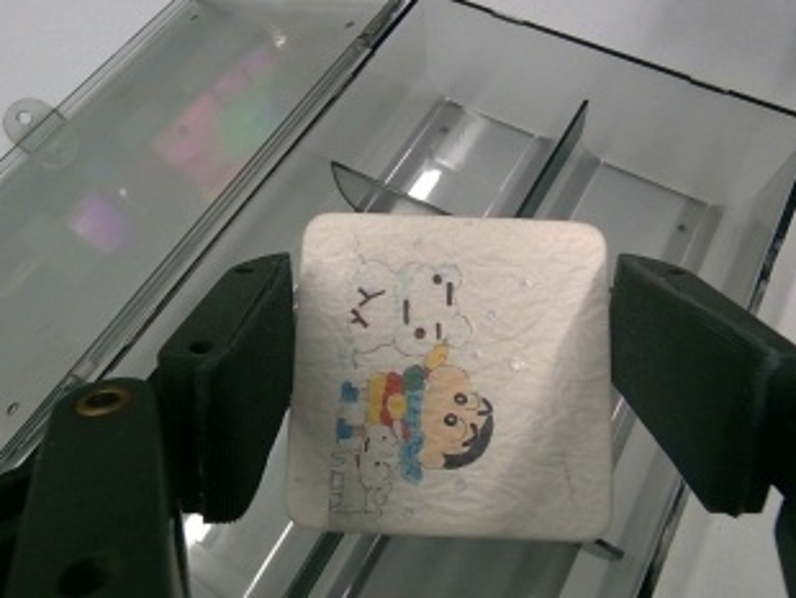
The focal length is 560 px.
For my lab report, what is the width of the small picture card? 0.050 meters
